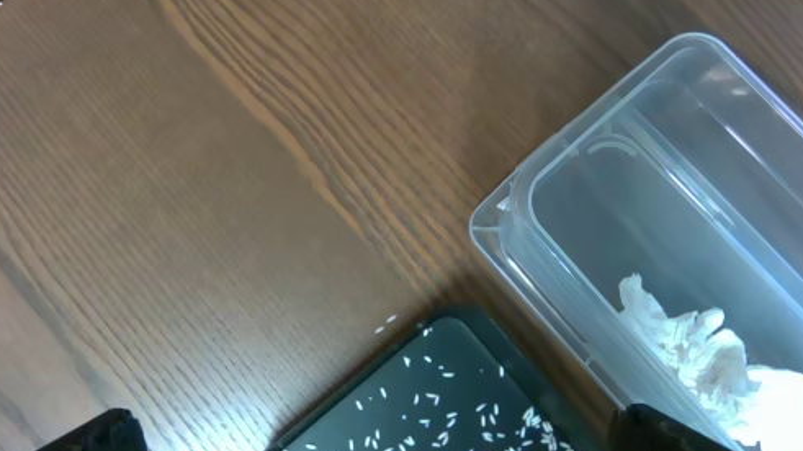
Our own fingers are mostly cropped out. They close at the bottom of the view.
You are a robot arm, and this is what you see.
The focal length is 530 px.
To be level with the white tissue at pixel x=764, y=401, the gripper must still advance 15.9 cm.
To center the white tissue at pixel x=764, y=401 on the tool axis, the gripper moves 22.2 cm right and 13.6 cm down.
